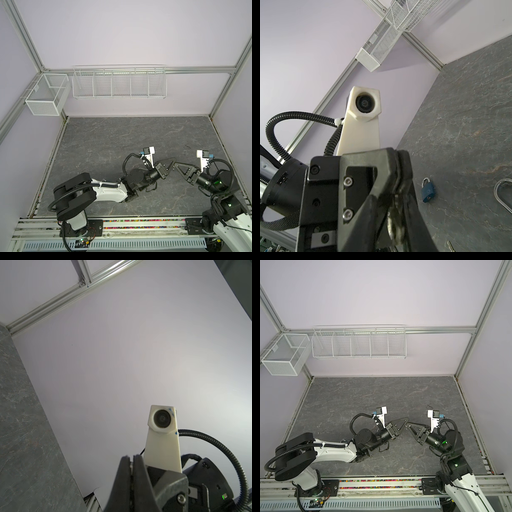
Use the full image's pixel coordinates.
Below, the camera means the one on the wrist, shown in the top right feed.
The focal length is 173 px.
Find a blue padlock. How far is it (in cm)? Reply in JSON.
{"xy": [428, 192], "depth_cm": 45.3}
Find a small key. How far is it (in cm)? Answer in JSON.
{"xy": [453, 251], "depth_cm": 32.8}
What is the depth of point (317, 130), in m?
0.767
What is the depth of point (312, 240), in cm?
13.0
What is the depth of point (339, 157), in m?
0.156
